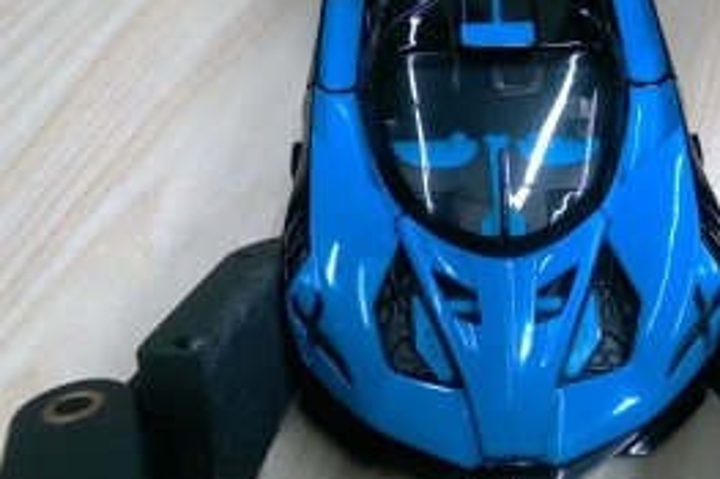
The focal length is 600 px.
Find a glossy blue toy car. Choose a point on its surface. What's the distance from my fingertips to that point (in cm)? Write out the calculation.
Where the fingertips would meet: pixel (499, 275), depth ~ 11.4 cm
Glossy blue toy car: pixel (507, 255), depth ~ 7.9 cm
Ahead = object depth - fingertip depth = 7.9 - 11.4 = -3.5 cm
Right of the fingertips ~ -0.2 cm
Down from the fingertips ~ -0.5 cm
Straight-line distance = sqrt(ahead**2 + right**2 + down**2) = sqrt((-3.5)**2 + (-0.2)**2 + (-0.5)**2) = 3.5 cm
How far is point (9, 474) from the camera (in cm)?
5.1
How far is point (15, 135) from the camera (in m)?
0.127
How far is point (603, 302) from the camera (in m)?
0.078
